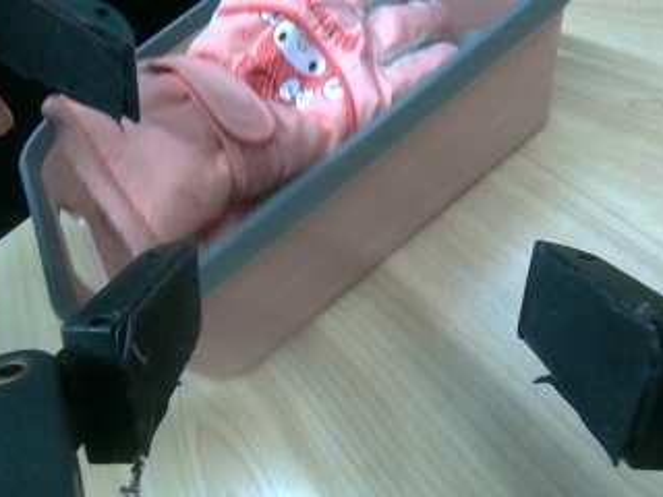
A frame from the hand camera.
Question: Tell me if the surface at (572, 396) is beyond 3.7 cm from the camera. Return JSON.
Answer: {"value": true}

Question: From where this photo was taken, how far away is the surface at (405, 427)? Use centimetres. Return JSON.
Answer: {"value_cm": 19.0}

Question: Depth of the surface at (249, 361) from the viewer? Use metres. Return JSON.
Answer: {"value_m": 0.220}

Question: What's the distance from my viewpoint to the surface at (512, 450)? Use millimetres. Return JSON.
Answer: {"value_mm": 173}

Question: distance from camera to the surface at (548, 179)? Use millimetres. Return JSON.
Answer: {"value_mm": 232}

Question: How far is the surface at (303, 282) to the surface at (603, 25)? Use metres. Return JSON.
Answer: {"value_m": 0.243}

